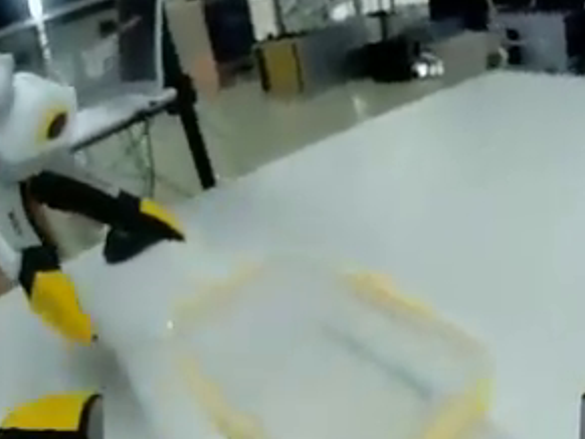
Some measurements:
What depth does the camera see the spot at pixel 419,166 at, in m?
~0.547m

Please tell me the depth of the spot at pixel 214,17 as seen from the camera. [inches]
~188.1in

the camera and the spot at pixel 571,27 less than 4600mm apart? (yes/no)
yes

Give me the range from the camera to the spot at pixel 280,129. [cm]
~346.5cm

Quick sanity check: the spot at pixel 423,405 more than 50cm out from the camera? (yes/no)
no

